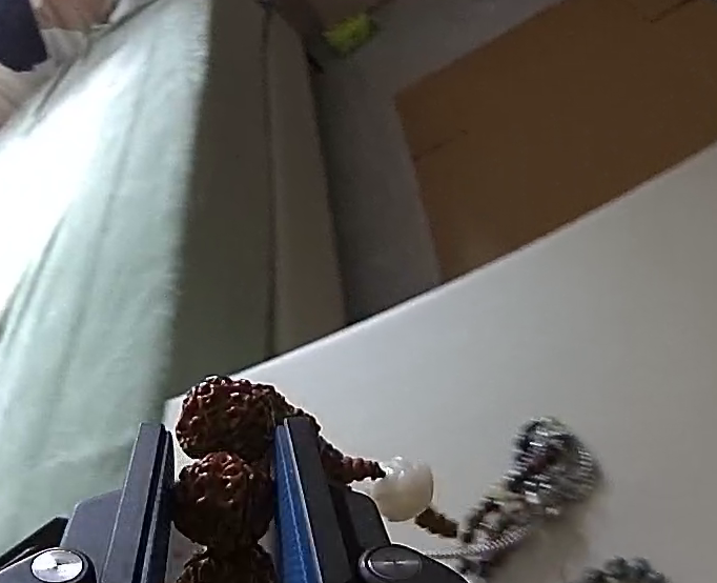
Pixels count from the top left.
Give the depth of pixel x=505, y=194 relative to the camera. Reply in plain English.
The depth of pixel x=505, y=194 is 103 cm.
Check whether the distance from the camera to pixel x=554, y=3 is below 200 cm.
yep
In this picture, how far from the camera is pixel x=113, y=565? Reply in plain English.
The picture puts pixel x=113, y=565 at a depth of 7 cm.
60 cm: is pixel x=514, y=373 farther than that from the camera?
nope
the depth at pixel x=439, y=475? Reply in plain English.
The z-distance from the camera to pixel x=439, y=475 is 32 cm.
